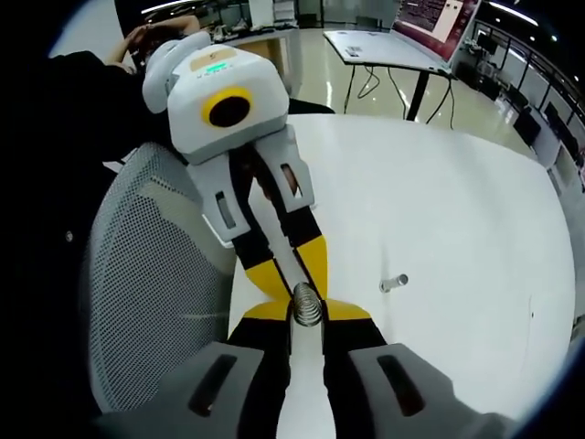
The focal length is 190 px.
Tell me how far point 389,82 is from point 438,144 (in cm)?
210.0

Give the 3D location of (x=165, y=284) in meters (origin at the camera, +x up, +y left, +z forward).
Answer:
(-0.079, 0.156, 0.175)

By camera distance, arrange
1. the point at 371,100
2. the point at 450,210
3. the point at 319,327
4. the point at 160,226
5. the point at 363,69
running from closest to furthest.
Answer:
1. the point at 160,226
2. the point at 319,327
3. the point at 450,210
4. the point at 371,100
5. the point at 363,69

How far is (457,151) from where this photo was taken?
31.8 centimetres

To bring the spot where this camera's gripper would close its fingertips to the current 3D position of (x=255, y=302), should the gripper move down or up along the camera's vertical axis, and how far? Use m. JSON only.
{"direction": "down", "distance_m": 0.046}

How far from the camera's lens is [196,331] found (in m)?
0.198

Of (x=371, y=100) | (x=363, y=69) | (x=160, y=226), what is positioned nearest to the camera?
(x=160, y=226)

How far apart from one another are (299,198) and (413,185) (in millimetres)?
250

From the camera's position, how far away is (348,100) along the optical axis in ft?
5.390

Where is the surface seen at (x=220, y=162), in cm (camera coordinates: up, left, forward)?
(3.7, 5.3, 11.9)

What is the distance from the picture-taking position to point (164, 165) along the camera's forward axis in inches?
7.24

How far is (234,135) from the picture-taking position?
10.2cm

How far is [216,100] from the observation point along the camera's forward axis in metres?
0.073

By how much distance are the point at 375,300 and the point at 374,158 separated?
0.777 feet

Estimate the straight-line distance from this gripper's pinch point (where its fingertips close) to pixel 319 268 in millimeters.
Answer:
28

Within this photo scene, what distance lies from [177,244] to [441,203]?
399 millimetres

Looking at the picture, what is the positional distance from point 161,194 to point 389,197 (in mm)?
316

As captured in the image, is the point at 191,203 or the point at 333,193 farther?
the point at 333,193

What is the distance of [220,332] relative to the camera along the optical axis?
0.235 m

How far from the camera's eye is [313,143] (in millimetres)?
347

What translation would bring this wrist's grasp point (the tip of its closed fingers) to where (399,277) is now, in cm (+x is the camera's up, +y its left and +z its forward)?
(0.1, -9.6, 4.3)

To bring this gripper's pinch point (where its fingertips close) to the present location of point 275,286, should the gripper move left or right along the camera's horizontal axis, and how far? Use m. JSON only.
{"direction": "left", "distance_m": 0.021}

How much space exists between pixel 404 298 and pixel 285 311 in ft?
0.619

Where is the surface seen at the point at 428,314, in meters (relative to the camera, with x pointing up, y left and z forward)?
(-0.128, -0.170, 0.190)

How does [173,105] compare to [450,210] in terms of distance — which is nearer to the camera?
[173,105]

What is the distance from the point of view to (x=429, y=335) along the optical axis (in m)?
0.176

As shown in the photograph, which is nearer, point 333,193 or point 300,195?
point 300,195
